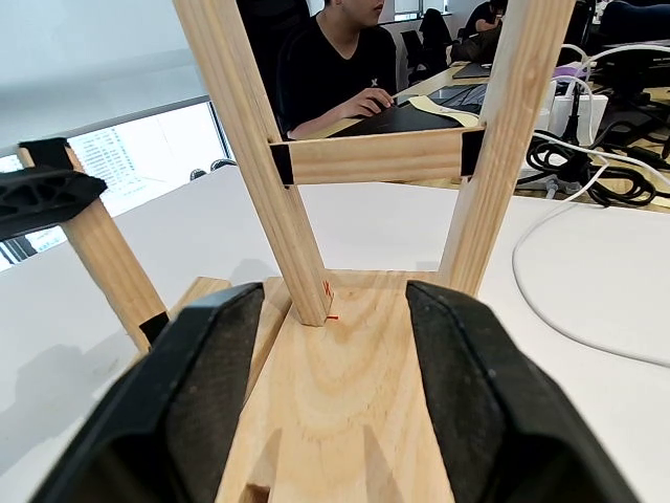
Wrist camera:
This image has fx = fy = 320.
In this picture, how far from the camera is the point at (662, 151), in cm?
The camera is 46.6 centimeters from the point at (662, 151).
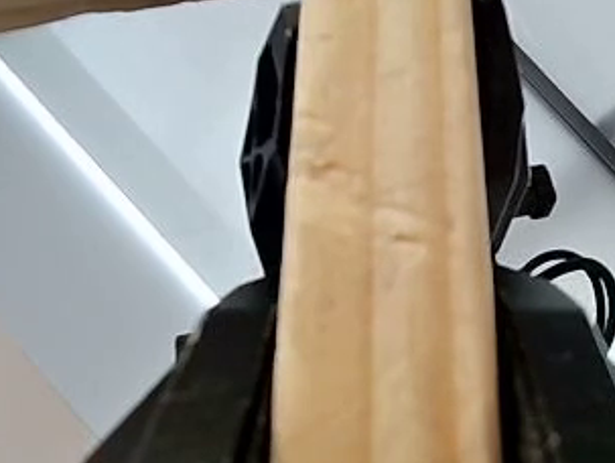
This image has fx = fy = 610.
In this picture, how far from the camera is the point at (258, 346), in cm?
The camera is 6.8 centimeters from the point at (258, 346).
